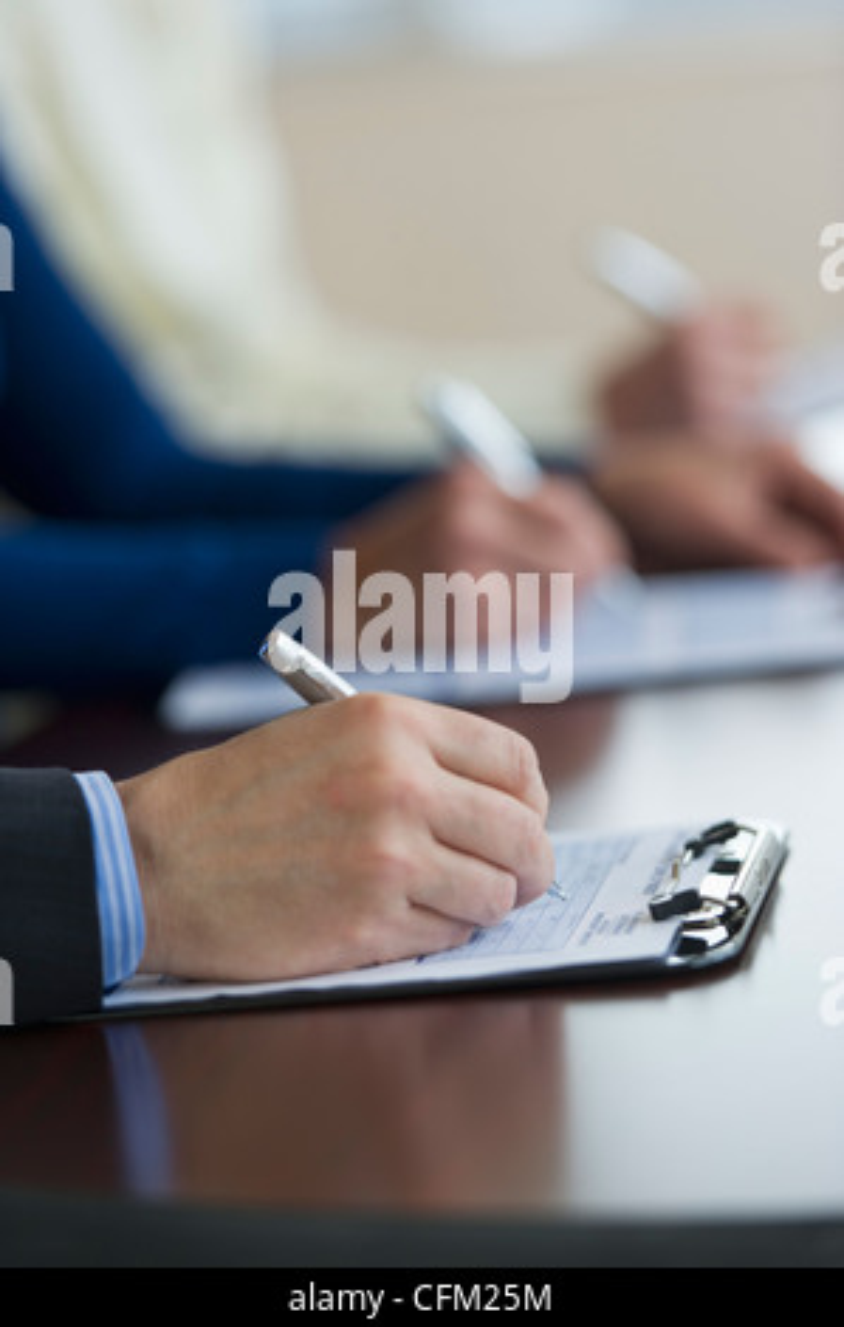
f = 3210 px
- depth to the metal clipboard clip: 87.8 cm
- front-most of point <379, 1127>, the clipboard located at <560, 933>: Point <379, 1127>
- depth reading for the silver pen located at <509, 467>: 156.3 cm
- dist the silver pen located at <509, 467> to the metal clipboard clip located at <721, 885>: 70.4 cm
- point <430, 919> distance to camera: 86.2 cm
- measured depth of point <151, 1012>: 84.5 cm
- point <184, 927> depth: 85.9 cm
